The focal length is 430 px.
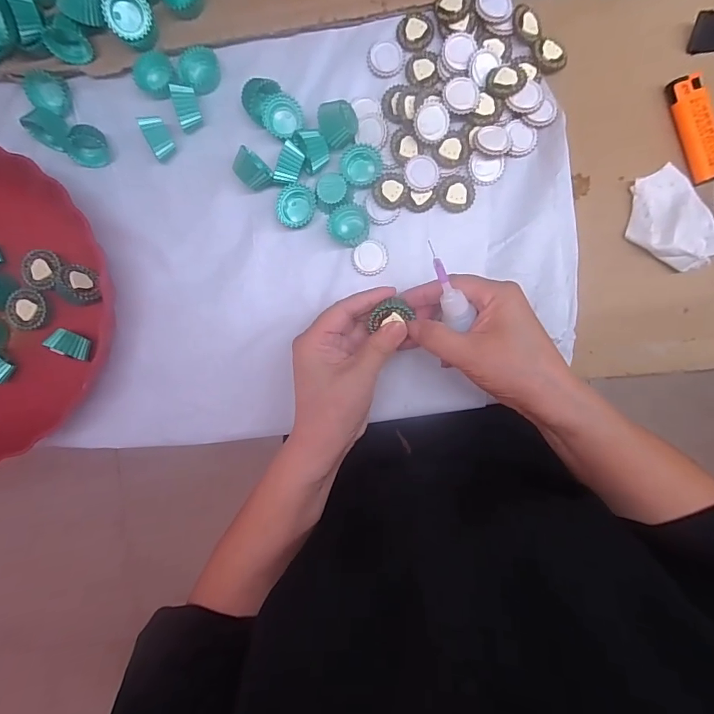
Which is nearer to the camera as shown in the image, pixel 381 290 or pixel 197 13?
pixel 381 290

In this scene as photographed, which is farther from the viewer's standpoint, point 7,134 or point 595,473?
point 7,134

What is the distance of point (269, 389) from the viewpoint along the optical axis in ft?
1.204

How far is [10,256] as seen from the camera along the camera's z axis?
37.5 centimetres

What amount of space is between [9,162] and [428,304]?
13.09 inches

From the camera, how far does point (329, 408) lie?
0.289 m

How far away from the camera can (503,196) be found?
13.20 inches

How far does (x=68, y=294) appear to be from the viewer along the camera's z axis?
0.346m

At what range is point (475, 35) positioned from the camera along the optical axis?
0.335 m

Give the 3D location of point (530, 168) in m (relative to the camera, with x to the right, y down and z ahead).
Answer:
(0.134, -0.145, 0.332)

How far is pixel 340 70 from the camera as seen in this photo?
34.8 centimetres

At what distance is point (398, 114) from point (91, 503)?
2.061 metres

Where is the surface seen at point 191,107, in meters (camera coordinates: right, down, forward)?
(-0.131, -0.198, 0.341)

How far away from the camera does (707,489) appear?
30.3 centimetres

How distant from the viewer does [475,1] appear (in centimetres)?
32.5

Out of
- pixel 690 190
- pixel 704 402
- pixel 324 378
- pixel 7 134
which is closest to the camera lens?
pixel 324 378

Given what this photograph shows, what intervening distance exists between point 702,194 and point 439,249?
20.5cm

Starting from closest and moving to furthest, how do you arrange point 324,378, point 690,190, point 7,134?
point 324,378
point 690,190
point 7,134

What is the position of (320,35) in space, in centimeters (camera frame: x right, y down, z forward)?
(-3.0, -25.9, 34.7)

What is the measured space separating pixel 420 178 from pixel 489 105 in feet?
0.241

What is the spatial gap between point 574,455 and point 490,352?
0.107 meters

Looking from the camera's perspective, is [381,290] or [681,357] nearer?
[381,290]

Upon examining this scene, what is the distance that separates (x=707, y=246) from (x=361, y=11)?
325mm
